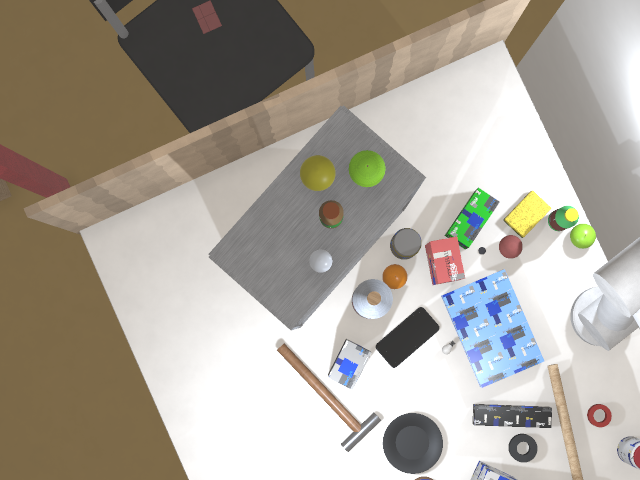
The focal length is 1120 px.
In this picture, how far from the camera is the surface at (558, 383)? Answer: That's 2.68 metres.
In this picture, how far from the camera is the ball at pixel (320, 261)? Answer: That's 2.07 metres.
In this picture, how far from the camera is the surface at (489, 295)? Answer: That's 2.69 metres.
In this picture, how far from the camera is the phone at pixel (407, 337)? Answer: That's 2.71 metres.
